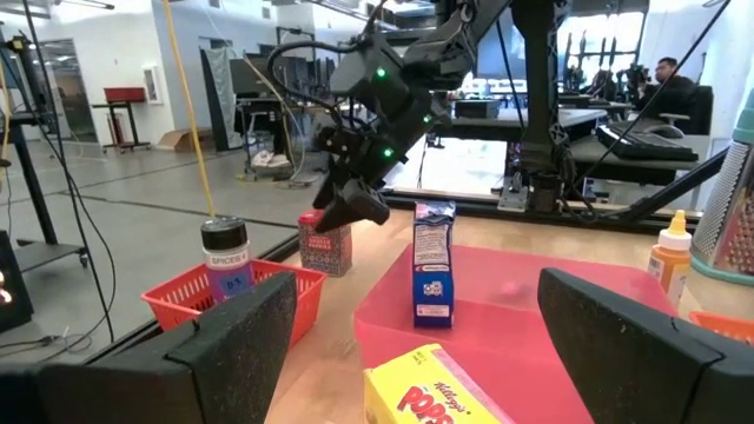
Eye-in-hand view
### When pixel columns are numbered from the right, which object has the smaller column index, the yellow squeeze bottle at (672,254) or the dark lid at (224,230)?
The yellow squeeze bottle.

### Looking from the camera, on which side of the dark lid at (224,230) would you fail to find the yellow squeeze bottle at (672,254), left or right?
Left.

